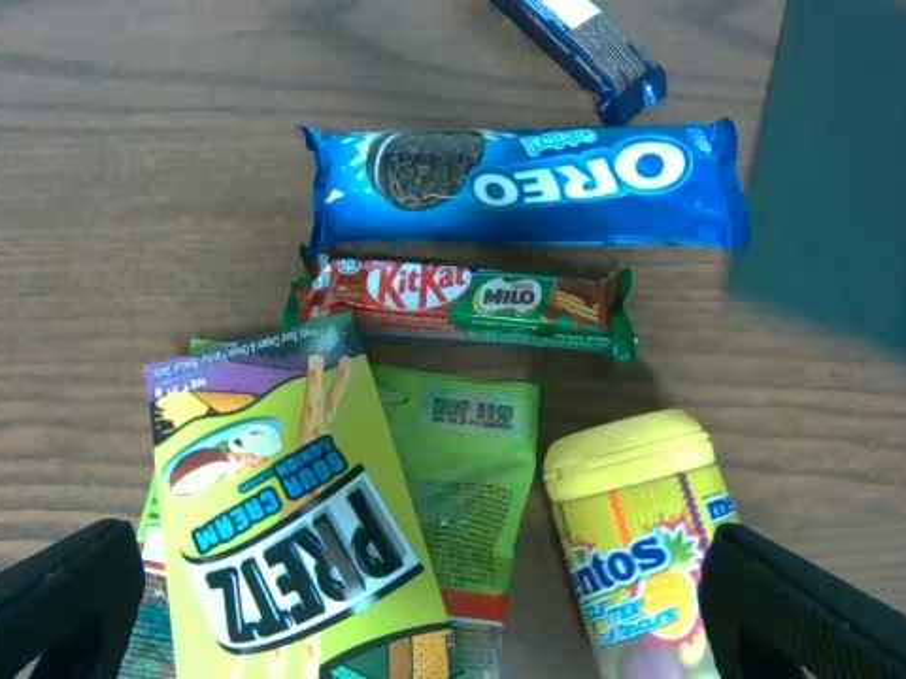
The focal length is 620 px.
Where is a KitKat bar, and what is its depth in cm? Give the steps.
Position in the image: (408, 298)
Edges: (290, 298), (626, 315)
Size in the image = sqrt((626 - 290)**2 + (315 - 298)**2) = 336 px
Actual size ~ 13.5 cm
Distance = focal length * actual size / size in the image = 620 * 13.5 / 336 = 24.9 cm
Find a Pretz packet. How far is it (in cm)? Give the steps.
Position in the image: (304, 593)
Edges: (163, 542), (405, 493)
Size in the image = sqrt((405 - 163)**2 + (542 - 493)**2) = 247 px
Actual size ~ 7.8 cm
Distance = focal length * actual size / size in the image = 620 * 7.8 / 247 = 19.6 cm
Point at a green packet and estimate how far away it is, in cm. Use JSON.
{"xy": [463, 421], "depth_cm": 24.3}
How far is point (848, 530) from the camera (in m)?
0.24
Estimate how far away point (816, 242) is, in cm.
27.5
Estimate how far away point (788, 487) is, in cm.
24.2
